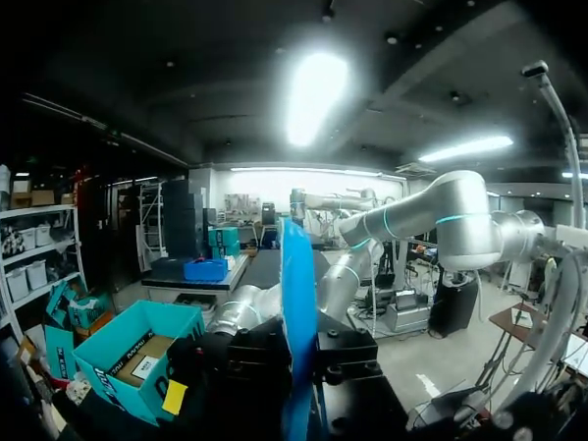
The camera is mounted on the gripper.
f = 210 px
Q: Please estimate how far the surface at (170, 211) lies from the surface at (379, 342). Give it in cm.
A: 219.6 cm.
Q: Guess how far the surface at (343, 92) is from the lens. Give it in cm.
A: 240.7 cm.
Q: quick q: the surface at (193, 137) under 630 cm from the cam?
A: Yes.
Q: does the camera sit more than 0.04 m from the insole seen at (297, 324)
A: Yes.
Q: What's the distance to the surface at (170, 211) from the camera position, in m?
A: 1.582 m.
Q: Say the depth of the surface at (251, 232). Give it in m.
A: 5.581 m.
